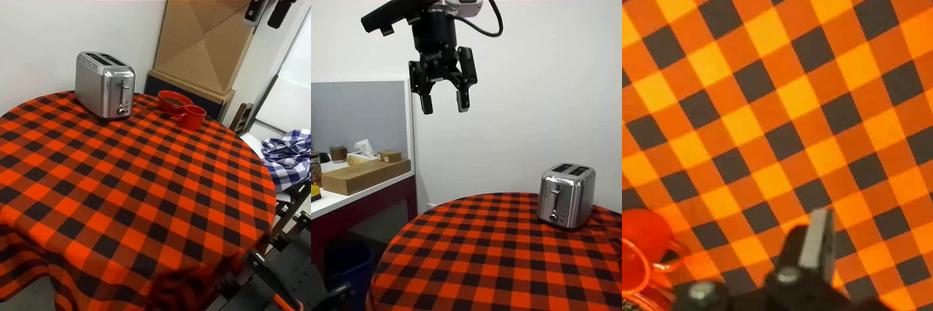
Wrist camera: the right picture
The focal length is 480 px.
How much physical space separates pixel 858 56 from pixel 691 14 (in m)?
0.190

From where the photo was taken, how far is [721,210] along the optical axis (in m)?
0.664

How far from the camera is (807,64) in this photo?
1.811 feet

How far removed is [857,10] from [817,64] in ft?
0.246

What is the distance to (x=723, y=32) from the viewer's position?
0.564 m

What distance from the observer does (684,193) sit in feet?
2.187

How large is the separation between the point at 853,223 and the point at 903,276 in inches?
4.14

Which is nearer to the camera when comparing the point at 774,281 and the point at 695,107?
the point at 774,281

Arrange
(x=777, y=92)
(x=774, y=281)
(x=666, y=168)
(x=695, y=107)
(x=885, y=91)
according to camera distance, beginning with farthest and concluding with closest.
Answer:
(x=666, y=168) > (x=695, y=107) > (x=777, y=92) > (x=885, y=91) > (x=774, y=281)

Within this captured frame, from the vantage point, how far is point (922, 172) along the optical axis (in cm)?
56.4

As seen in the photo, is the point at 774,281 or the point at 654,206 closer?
the point at 774,281

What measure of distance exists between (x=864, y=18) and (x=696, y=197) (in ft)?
1.053

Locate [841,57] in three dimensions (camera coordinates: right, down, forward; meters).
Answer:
(0.071, -0.110, 0.538)

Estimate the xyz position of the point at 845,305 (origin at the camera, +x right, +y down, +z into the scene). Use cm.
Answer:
(1.5, 3.3, 10.2)

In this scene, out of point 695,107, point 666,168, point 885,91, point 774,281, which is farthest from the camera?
point 666,168

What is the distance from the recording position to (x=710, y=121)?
613 mm

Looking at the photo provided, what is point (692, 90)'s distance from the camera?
604mm

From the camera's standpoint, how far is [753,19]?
0.549m

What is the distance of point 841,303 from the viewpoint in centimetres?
10.3

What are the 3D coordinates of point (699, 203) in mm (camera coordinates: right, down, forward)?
(-100, 63, 668)

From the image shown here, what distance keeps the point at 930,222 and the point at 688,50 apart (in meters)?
0.357

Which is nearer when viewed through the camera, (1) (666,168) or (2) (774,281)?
(2) (774,281)

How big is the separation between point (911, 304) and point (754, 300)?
0.591m
